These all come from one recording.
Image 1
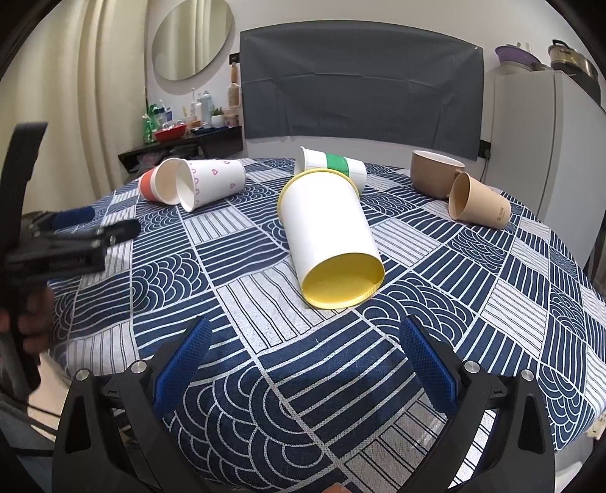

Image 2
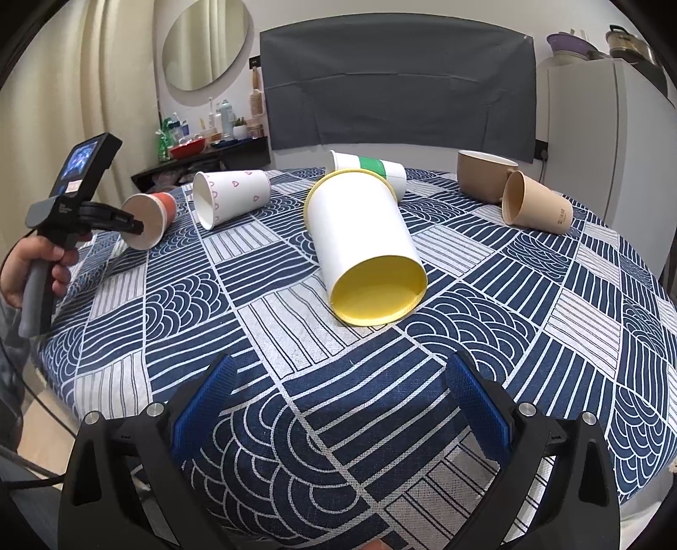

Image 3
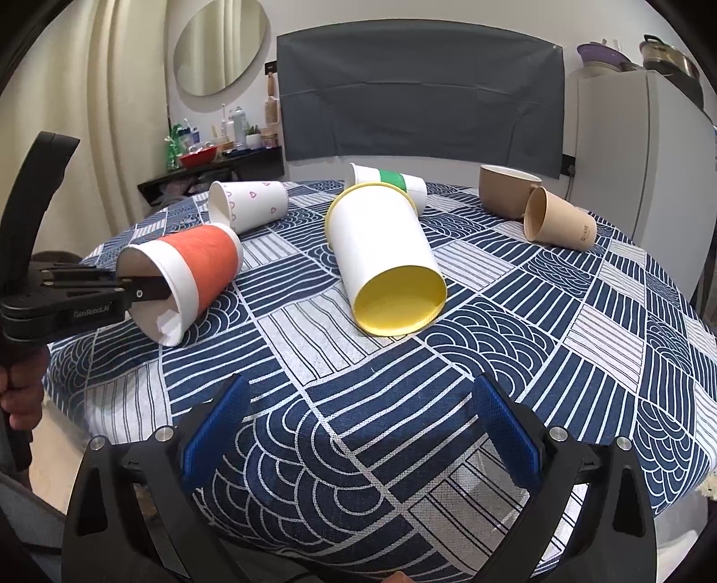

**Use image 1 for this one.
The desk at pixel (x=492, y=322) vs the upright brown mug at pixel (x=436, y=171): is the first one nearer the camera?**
yes

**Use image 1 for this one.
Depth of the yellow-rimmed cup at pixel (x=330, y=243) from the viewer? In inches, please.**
The yellow-rimmed cup at pixel (x=330, y=243) sits about 5.2 inches away.

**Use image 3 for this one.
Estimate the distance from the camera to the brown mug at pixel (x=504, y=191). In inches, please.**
Its depth is about 12.6 inches.

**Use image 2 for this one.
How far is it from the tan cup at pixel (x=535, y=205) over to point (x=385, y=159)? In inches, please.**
They're about 33.5 inches apart.

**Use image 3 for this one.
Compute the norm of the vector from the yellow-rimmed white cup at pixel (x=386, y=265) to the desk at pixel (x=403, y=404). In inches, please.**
About 2.7 inches, straight-line.

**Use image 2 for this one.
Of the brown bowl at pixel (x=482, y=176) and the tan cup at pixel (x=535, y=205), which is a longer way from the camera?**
The brown bowl sits farther back.

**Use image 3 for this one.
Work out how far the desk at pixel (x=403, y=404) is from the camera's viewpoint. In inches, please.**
It's about 4.9 inches away.

